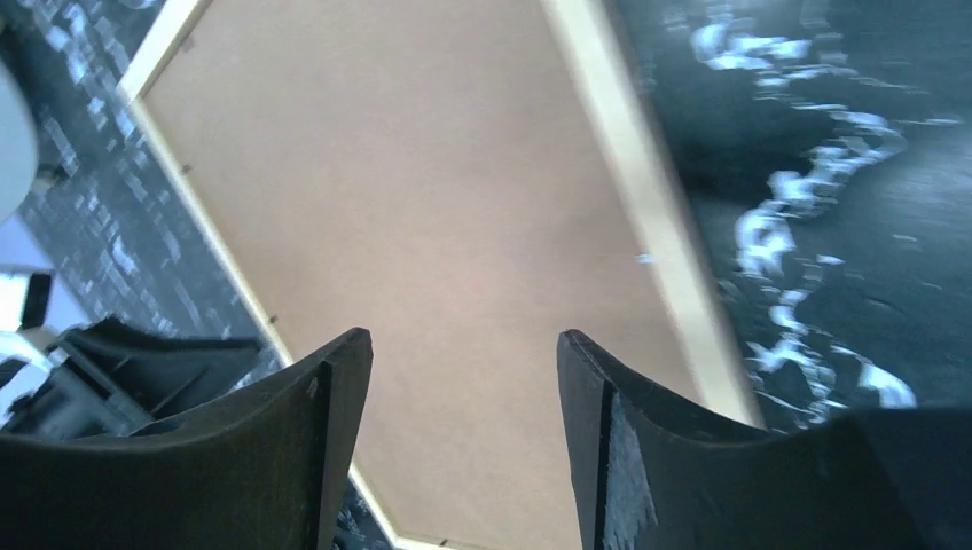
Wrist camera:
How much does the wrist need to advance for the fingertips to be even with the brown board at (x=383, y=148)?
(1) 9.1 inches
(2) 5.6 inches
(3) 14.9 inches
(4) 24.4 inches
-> (2) 5.6 inches
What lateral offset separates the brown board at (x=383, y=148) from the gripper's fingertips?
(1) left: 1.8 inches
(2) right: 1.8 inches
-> (1) left: 1.8 inches
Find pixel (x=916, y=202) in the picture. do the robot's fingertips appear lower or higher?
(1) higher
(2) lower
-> (2) lower
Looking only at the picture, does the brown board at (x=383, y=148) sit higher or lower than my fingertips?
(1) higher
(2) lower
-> (1) higher
